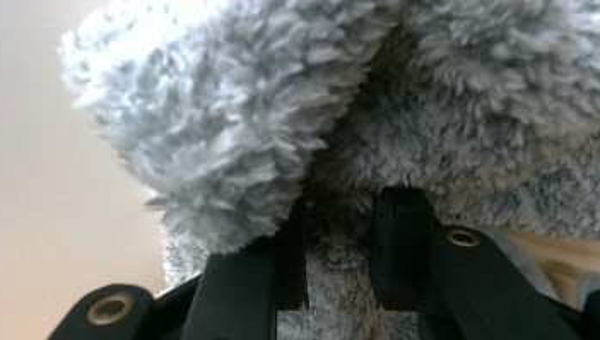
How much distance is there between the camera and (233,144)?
0.210 feet

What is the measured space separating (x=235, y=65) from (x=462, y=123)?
4.5 cm

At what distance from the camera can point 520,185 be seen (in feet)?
0.30

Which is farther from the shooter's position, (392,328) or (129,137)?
(392,328)

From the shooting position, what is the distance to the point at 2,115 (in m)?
0.19

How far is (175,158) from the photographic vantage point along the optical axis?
0.07 metres

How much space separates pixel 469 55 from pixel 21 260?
223 mm

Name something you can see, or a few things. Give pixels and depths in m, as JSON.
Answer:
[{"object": "grey fleece cloth", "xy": [411, 105], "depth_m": 0.076}]

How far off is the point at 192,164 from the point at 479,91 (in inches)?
2.10

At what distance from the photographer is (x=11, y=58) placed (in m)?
0.19

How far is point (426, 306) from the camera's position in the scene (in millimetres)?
75

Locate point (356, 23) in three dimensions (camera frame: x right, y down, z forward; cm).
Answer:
(0.9, -2.4, 6.0)

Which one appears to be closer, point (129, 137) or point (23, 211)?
point (129, 137)

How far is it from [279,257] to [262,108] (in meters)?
0.03

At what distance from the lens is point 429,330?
7.1cm

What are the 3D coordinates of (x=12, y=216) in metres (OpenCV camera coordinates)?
(-0.151, 0.024, 0.191)

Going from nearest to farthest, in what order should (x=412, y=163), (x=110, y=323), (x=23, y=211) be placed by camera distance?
(x=110, y=323)
(x=412, y=163)
(x=23, y=211)

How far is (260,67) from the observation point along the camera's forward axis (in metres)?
0.06
